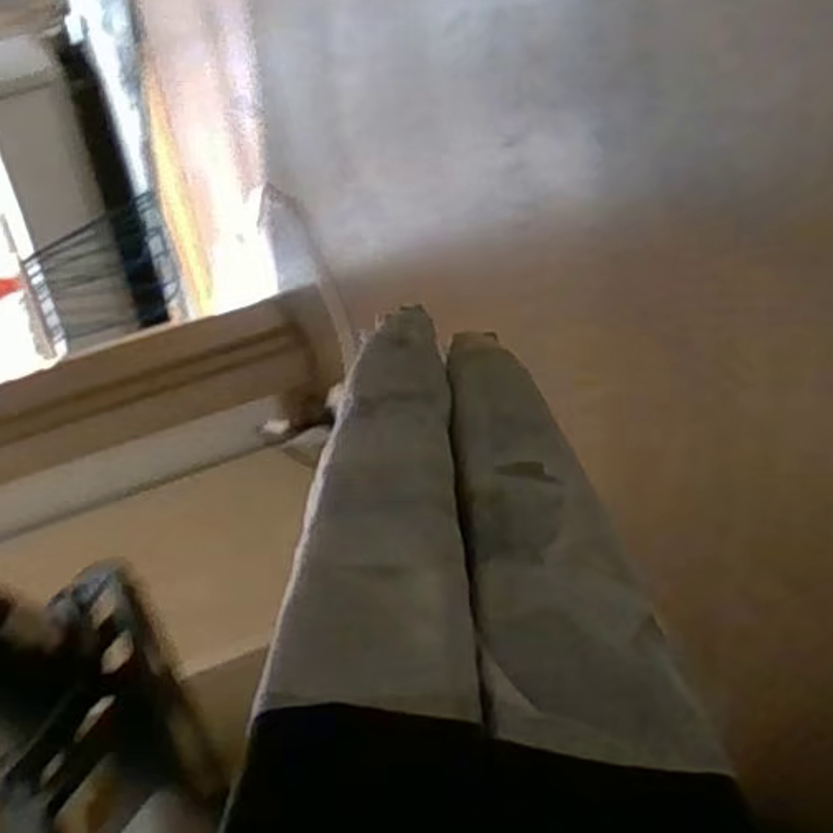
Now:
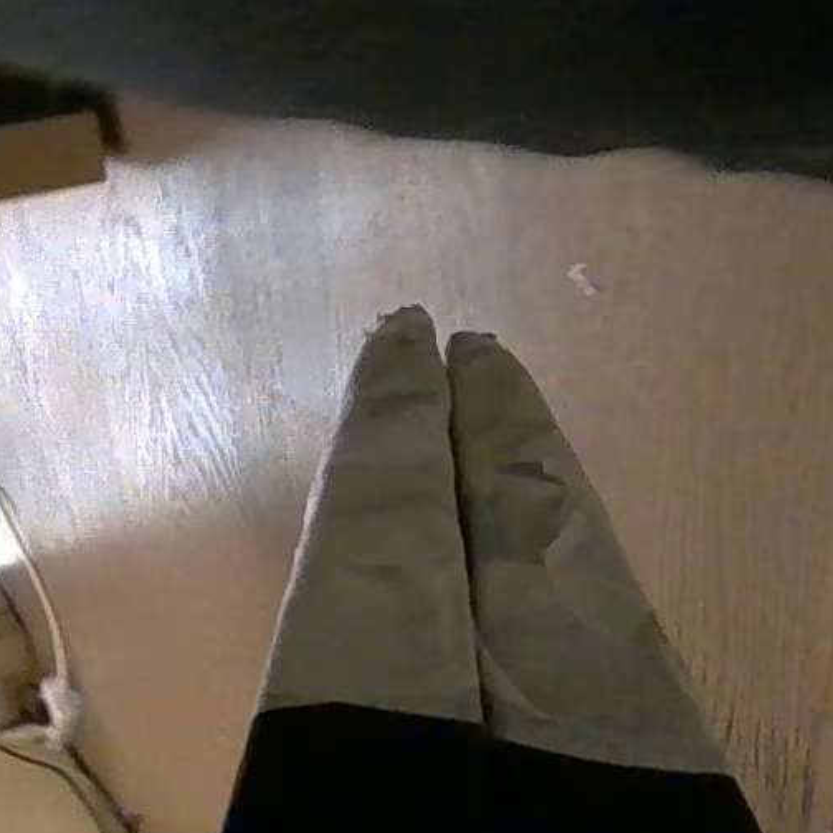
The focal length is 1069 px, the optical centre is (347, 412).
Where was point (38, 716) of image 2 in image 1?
[323, 425]
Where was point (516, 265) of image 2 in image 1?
out of view
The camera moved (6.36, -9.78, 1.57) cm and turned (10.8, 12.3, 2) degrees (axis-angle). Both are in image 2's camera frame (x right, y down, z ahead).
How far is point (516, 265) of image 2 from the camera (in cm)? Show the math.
Match in image 1: out of view, so can't triangulate
Depth by eye ≈ 36.1 cm
